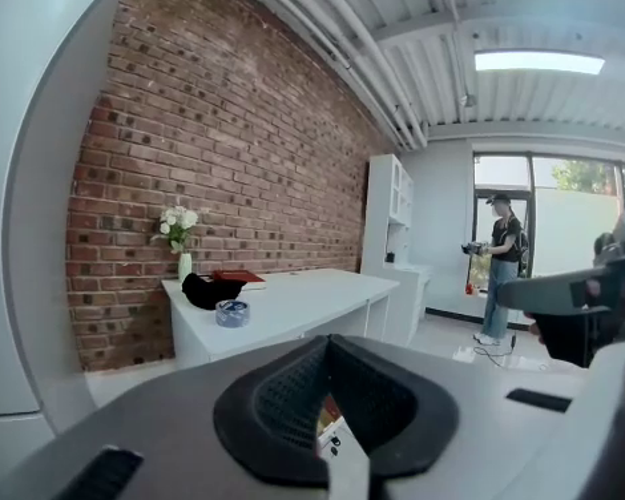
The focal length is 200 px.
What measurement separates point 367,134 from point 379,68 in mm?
713

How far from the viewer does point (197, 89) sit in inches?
28.48

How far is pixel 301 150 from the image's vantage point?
128.8 centimetres

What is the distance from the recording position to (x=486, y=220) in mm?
2403

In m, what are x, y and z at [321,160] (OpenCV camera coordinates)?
(0.060, -0.691, 1.456)

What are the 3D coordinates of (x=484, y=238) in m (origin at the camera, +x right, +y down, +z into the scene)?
(2.604, -0.157, 2.425)

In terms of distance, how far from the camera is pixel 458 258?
2.425 meters

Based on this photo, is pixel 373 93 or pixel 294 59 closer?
pixel 294 59

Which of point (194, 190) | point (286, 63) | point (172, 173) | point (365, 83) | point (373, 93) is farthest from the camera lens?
point (373, 93)

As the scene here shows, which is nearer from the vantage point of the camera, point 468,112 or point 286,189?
point 286,189

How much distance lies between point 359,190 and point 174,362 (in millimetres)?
1997

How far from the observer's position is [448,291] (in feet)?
8.129

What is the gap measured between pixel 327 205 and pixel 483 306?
2.608 m

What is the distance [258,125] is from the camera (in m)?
1.014

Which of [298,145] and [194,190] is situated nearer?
[194,190]

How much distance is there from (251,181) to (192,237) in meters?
0.433

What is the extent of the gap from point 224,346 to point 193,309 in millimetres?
226

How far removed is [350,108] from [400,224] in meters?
1.426

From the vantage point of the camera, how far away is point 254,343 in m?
0.443

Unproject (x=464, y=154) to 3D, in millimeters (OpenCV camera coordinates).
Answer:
(2260, -1428, 2336)

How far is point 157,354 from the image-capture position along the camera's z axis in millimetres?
749

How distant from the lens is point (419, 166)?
2.712 metres

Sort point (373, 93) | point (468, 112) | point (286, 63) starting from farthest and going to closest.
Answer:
point (468, 112) → point (373, 93) → point (286, 63)
